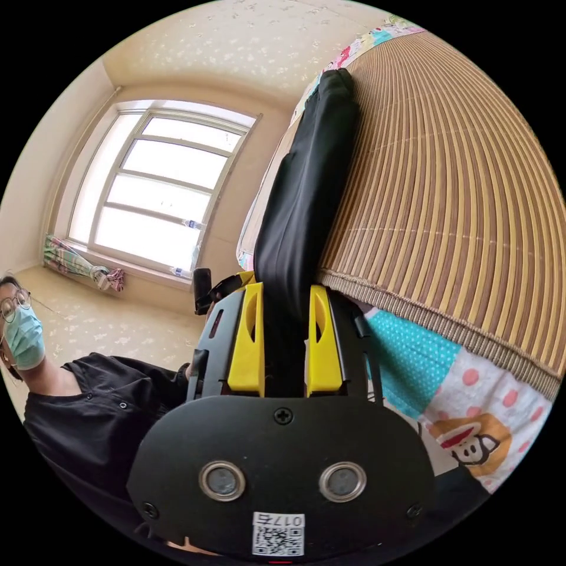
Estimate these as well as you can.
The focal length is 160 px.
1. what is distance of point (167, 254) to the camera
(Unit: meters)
roughly 1.340 m
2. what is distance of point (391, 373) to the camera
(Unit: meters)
roughly 0.083 m
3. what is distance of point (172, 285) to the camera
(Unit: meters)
roughly 1.293 m
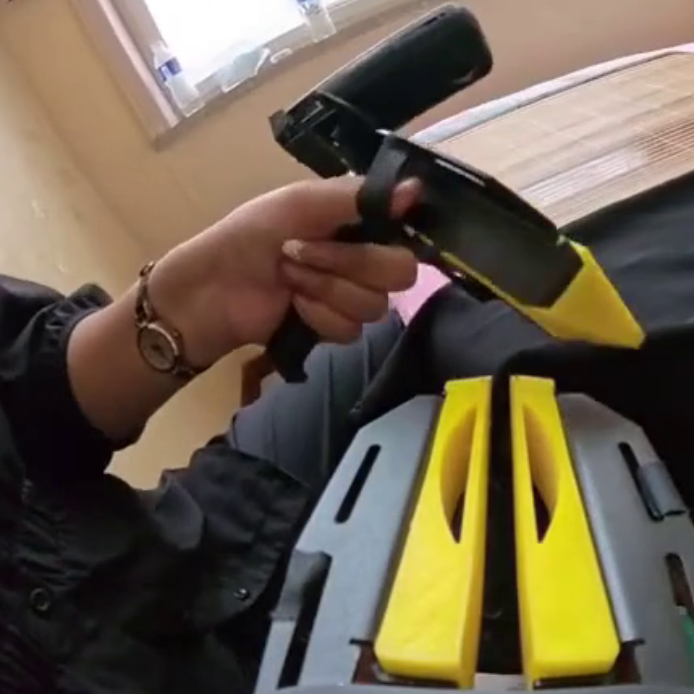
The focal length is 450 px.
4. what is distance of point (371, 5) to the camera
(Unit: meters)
roughly 1.157 m
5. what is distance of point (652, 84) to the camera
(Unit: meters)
roughly 0.681 m
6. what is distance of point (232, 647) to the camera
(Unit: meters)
roughly 0.313 m
